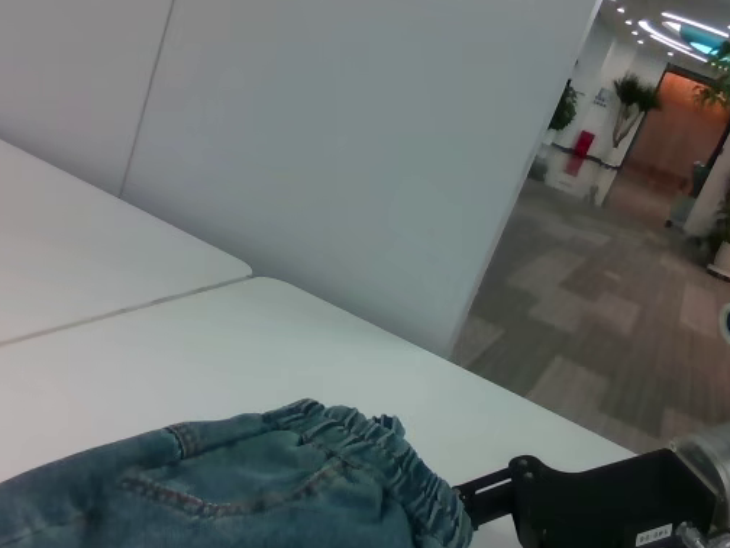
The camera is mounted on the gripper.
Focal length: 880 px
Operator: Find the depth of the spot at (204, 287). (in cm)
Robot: ~76.4 cm
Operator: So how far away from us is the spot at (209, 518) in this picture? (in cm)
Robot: ~43.0 cm
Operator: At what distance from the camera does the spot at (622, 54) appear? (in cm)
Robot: ~649.2 cm
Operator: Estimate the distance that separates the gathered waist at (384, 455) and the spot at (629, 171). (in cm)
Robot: ~652.8 cm
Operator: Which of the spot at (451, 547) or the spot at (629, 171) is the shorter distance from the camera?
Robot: The spot at (451, 547)
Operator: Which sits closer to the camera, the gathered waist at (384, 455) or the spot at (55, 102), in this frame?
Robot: The gathered waist at (384, 455)
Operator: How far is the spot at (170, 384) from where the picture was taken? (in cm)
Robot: ~57.5 cm
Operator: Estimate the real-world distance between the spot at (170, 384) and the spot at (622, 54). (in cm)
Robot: ~645.6 cm
